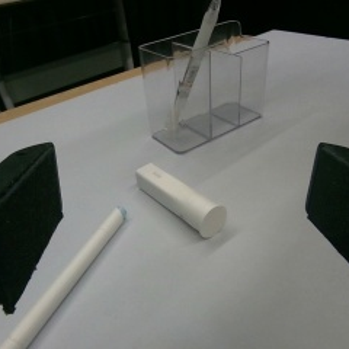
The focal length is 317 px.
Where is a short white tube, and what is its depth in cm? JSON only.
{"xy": [180, 200], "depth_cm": 24.5}
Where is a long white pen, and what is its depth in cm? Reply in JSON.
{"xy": [72, 275], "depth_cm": 21.2}
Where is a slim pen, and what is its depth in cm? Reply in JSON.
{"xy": [189, 69], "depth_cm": 28.7}
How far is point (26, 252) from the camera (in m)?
0.080
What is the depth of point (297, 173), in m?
0.288
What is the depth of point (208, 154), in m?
0.330
